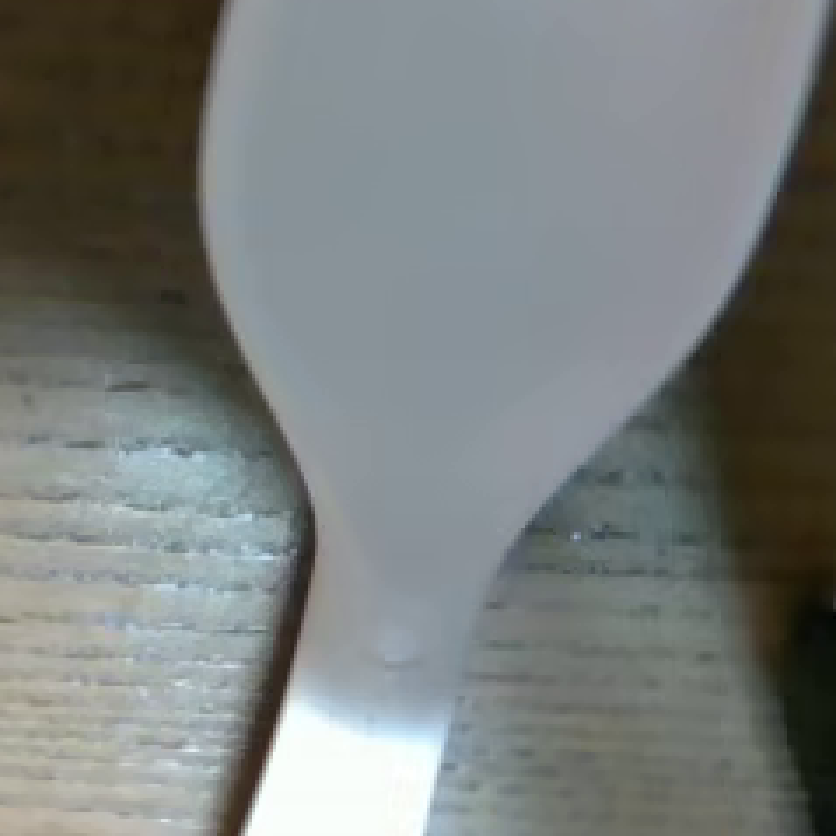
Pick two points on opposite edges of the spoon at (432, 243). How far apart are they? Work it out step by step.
Actual span ≈ 3.2 cm
Edges: (199, 189), (714, 310)
Span in the image = √((714 − 199)² + (310 − 189)²) = 529 px
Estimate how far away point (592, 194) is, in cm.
6.6
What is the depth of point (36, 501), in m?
0.089
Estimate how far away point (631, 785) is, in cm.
10.4
